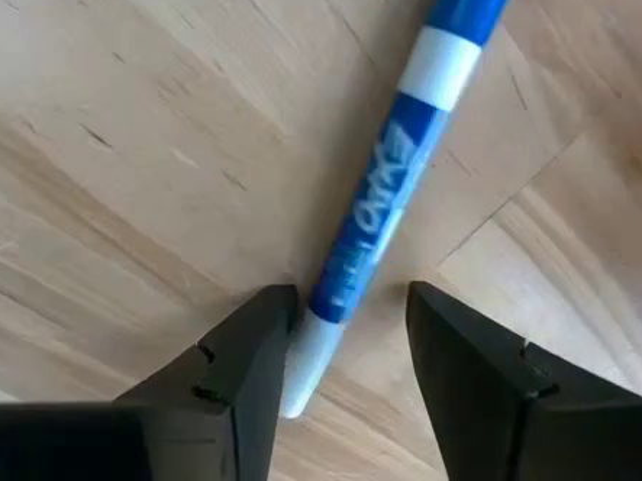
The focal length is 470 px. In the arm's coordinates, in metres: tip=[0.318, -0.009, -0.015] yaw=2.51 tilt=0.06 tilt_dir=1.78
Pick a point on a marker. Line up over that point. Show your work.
Marker: at (392, 206)
Where the gripper would land: (351, 300)
Offset right in the image ≈ 0.005 m
Offset up in the image ≈ 0.027 m
Image right, in the arm's axes = (cos(yaw), sin(yaw)) = (cos(2.51), sin(2.51)) = (-0.807, 0.590)
Image up, in the arm's axes = (-sin(yaw), cos(yaw)) = (-0.590, -0.807)
Move = offset right × image right + offset up × image up = 0.005 × (-0.807, 0.590) + 0.027 × (-0.590, -0.807) = (-0.020, -0.019) m
Target = tip + move = (0.318, -0.009) + (-0.020, -0.019) = (0.298, -0.028) m
Distance to move = √((-0.020)² + (-0.019)²) = 0.028 m
Already lined up (within 0.02 m)? 0.028 ≥ 0.02, so no
